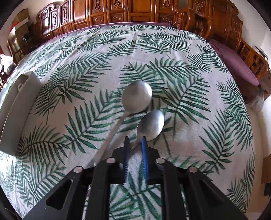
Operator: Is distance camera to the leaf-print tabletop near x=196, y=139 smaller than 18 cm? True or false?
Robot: true
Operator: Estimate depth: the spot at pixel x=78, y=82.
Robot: 18.6 cm
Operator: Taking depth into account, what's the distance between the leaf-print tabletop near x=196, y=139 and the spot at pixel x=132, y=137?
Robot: 9.0 cm
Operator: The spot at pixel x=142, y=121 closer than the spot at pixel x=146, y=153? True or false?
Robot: false
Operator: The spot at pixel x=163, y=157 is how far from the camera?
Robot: 11.8 cm
